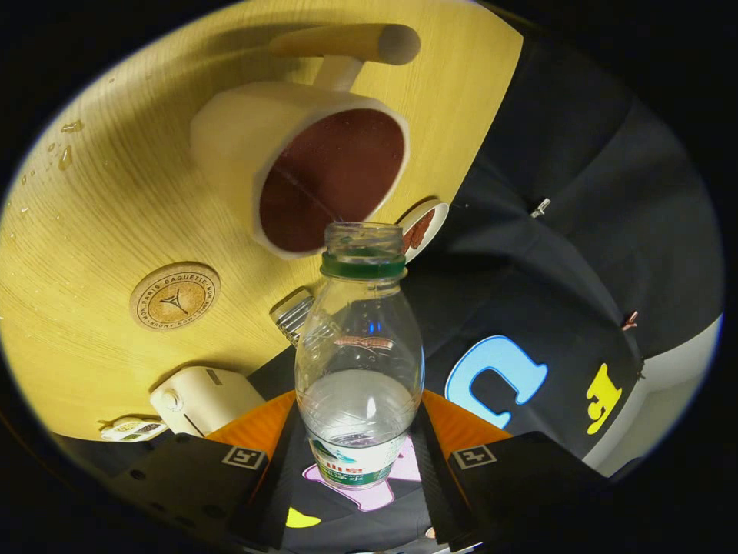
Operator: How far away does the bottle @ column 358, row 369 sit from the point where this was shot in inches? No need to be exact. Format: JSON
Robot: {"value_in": 4}
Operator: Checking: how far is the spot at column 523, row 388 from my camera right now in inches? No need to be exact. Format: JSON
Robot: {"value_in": 23}
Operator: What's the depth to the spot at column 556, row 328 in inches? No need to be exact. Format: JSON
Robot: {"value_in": 27}
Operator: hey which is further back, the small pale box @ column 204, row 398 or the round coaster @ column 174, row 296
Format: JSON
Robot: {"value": "small pale box"}
